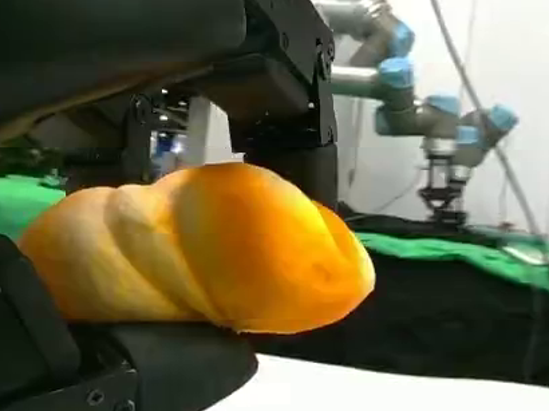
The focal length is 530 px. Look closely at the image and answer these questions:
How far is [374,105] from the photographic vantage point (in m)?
1.894

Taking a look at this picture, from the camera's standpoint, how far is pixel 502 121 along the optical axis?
4.447 feet

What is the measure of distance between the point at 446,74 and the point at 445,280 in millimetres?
1420

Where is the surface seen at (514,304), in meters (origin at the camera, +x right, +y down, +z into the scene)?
(0.343, 0.142, 0.768)

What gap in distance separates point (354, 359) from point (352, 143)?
1218 mm

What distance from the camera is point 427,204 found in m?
1.261

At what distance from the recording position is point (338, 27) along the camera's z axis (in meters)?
1.748

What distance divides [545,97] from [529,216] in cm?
45.5

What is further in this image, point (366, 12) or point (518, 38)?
point (518, 38)

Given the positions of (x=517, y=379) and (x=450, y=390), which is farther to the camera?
(x=517, y=379)

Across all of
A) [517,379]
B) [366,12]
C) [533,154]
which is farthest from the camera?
[533,154]

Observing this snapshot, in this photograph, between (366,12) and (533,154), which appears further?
(533,154)

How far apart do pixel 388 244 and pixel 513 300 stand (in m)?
0.192

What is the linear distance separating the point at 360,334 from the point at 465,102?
147.1cm

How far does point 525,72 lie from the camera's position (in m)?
2.002

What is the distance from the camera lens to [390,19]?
1.642 m

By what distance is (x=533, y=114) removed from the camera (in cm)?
199.4

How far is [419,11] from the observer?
201.0 cm

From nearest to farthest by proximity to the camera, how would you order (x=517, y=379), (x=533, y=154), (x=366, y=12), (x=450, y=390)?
(x=450, y=390)
(x=517, y=379)
(x=366, y=12)
(x=533, y=154)

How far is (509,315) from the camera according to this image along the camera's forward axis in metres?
0.768

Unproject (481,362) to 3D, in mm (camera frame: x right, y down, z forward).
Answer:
(295, 224, 767)

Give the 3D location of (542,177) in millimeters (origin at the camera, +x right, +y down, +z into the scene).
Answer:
(994, -105, 1983)

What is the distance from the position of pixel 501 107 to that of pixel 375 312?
845mm
